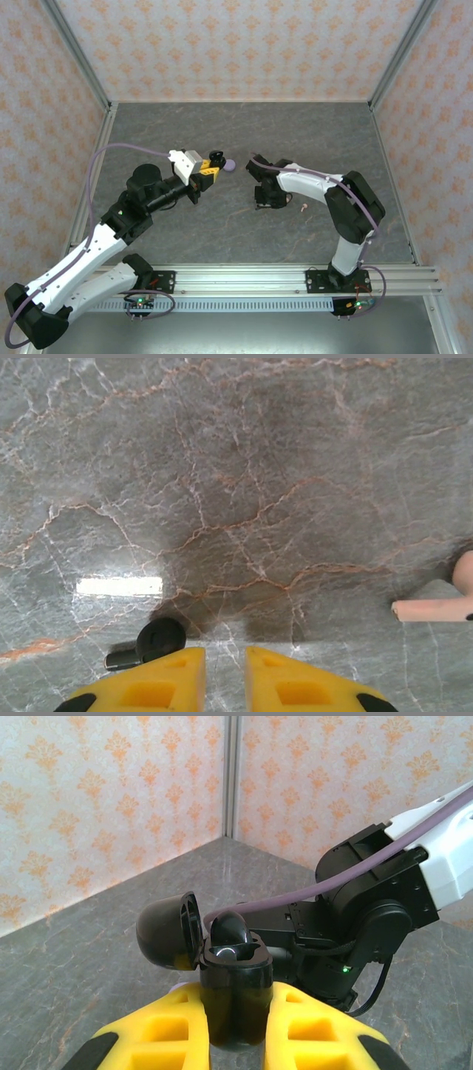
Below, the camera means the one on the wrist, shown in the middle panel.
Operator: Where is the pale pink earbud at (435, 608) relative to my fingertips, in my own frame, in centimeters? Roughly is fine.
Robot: 6 centimetres right, 2 centimetres up and 0 centimetres back, relative to the hand.
